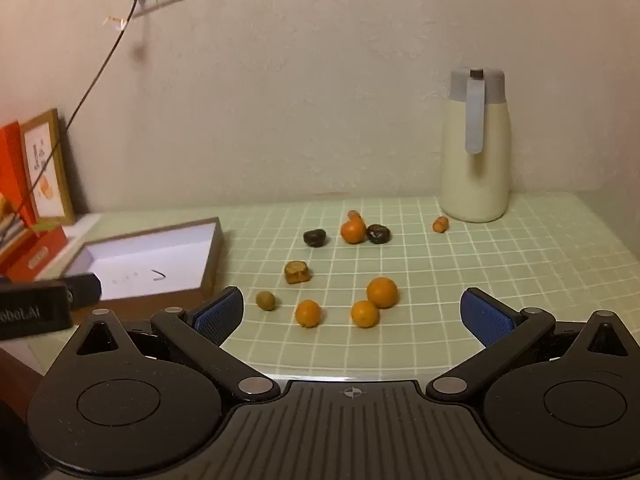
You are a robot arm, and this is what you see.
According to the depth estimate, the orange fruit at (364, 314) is 369 mm from the camera.
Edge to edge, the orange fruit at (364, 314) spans 33 mm.
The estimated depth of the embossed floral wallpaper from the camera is 604 mm.
